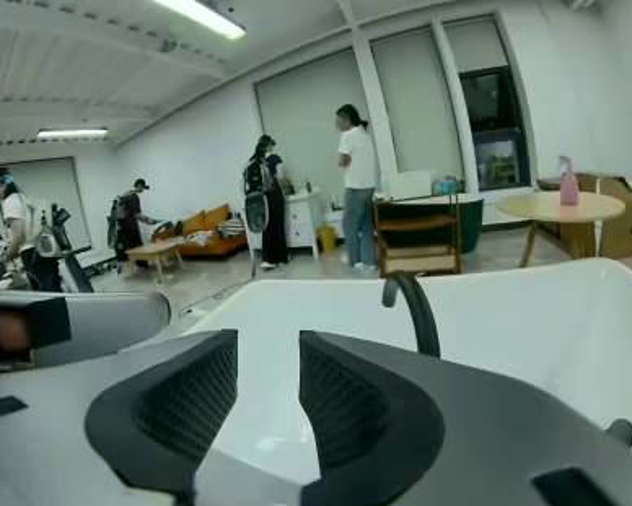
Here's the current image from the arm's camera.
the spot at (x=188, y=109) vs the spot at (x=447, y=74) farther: the spot at (x=188, y=109)
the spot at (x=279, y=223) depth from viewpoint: 8.7 feet
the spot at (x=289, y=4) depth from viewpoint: 5.6 feet
